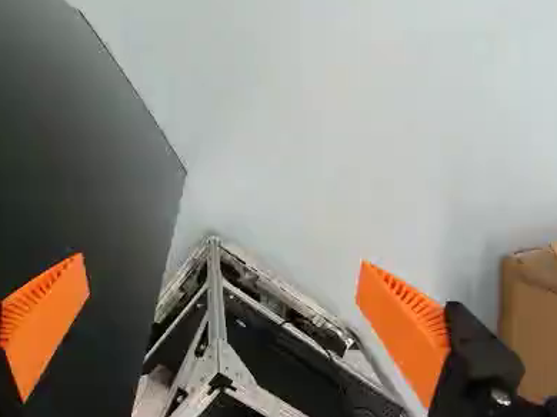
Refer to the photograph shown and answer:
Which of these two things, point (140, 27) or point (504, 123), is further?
point (504, 123)

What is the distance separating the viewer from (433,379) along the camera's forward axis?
0.131 meters

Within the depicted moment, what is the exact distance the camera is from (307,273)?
105.3 cm

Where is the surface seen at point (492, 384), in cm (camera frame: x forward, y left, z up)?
(12.2, -6.6, -5.5)

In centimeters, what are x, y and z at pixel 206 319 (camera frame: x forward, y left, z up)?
(56.1, 12.0, -18.2)

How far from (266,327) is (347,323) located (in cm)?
48.8

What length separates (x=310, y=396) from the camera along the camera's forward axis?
65.5 cm

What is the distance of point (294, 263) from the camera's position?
1.035 m

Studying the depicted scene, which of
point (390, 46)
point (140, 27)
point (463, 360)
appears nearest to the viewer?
point (463, 360)

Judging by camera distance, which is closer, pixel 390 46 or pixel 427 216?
pixel 390 46

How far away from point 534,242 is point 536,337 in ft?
0.943

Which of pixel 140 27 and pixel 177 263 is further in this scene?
pixel 177 263

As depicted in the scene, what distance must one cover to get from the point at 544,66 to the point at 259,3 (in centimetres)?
79.3

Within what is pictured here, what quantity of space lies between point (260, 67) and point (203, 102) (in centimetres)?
16.8

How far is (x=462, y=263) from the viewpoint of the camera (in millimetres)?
1152

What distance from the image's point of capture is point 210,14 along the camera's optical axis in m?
0.791

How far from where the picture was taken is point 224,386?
42.7 centimetres

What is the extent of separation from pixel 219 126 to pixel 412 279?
746mm

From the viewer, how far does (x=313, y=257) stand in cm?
104.1

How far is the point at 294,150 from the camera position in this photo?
935 millimetres

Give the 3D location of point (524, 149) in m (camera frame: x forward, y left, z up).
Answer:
(1.080, -0.689, 0.171)

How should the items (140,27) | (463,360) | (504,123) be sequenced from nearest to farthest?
1. (463,360)
2. (140,27)
3. (504,123)

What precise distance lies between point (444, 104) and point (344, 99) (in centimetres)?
27.8
